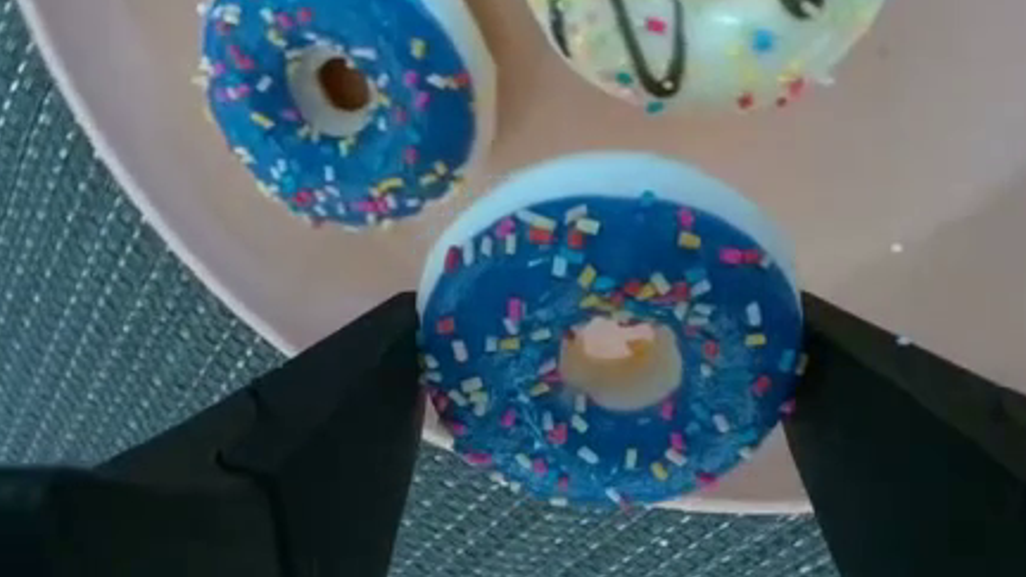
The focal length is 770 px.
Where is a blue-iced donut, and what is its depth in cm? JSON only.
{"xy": [616, 248], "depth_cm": 8.4}
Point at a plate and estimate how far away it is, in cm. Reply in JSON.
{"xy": [1022, 188], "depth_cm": 11.4}
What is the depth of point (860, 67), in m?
0.113
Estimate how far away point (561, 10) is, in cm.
10.2
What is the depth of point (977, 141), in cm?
11.3
